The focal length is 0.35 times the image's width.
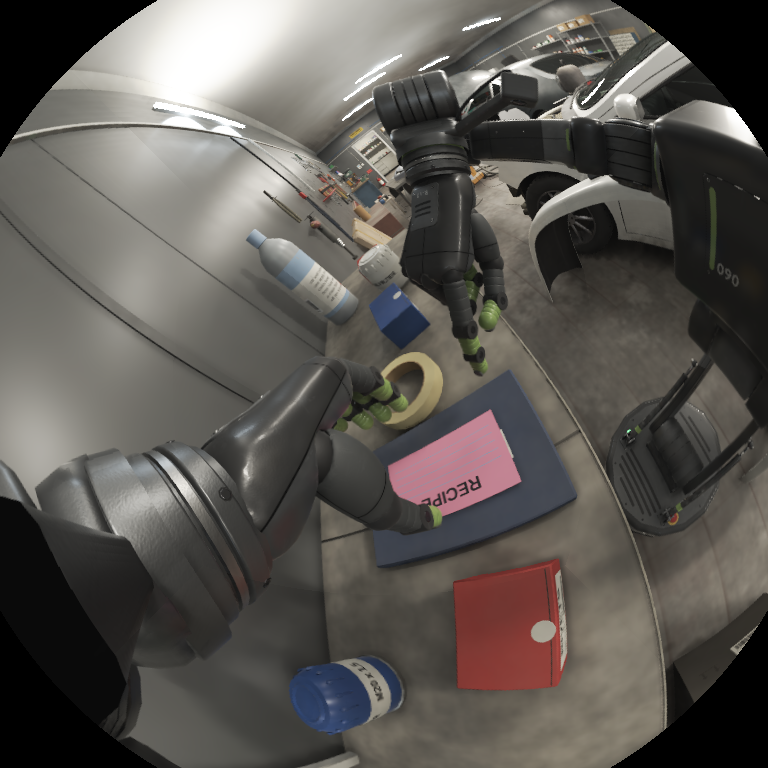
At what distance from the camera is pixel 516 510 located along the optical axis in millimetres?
177

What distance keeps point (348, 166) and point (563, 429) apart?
1158.2 cm

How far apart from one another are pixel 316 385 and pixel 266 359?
0.378 metres

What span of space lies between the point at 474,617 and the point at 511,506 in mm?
92

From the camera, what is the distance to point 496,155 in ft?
0.983

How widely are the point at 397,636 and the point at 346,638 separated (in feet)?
0.250

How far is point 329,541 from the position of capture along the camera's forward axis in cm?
30.9

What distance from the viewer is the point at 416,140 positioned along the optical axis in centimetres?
15.1

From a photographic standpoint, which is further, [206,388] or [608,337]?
[608,337]

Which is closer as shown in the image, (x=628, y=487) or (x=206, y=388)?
(x=206, y=388)

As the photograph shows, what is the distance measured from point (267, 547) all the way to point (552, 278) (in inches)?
78.07

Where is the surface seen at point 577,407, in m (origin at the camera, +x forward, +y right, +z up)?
(1.100, 0.968, -0.118)

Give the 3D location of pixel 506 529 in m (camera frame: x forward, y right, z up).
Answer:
(0.175, 0.096, -0.114)

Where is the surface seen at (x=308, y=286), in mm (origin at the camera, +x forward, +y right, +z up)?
(532, -161, 208)

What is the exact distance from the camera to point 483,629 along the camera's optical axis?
114mm

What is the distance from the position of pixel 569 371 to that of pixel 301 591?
149.9 centimetres

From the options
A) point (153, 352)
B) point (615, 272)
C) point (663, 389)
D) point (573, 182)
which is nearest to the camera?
point (153, 352)

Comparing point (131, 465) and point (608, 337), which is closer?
point (131, 465)

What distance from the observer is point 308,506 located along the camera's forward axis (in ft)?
0.268

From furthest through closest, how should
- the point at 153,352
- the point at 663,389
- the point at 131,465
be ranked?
the point at 663,389 → the point at 153,352 → the point at 131,465

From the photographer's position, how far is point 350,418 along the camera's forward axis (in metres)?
0.217

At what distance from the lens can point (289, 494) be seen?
0.236 ft

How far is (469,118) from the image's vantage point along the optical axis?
126 millimetres
